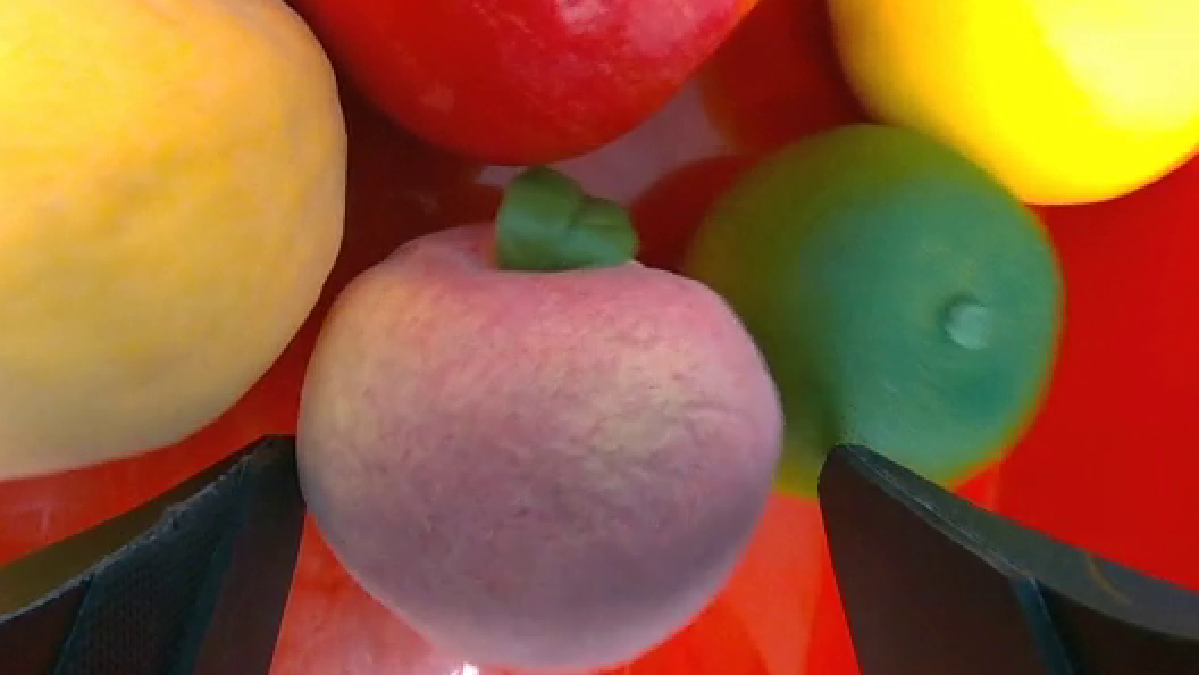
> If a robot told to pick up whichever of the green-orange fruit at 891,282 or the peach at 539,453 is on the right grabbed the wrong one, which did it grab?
the peach
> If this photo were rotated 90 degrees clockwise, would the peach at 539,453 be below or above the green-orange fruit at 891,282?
above
